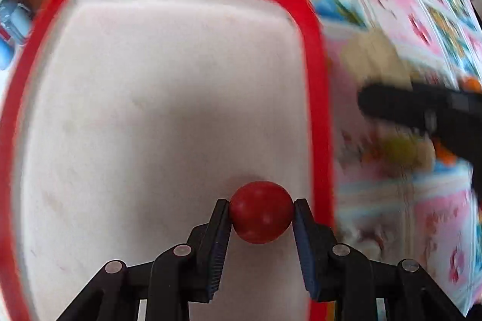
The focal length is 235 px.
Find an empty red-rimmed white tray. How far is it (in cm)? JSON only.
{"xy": [313, 55], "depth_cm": 15.2}
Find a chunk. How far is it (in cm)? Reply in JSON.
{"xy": [373, 57], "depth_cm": 9.1}
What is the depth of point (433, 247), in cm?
17.0
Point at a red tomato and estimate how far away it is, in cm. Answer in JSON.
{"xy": [260, 212], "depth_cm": 10.7}
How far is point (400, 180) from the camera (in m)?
0.17
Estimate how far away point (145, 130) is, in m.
0.13
